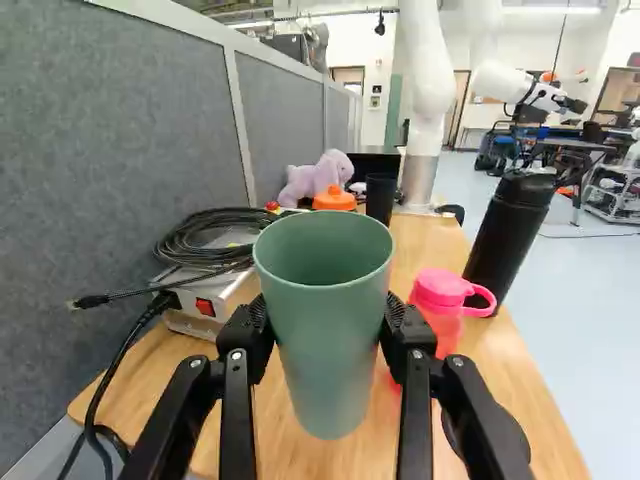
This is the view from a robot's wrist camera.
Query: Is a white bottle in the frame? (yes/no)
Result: No.
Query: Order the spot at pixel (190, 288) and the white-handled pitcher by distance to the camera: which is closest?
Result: I can't spot any white-handled pitcher.
Query: Give the pixel coordinates of the green cup.
Result: (328, 334)
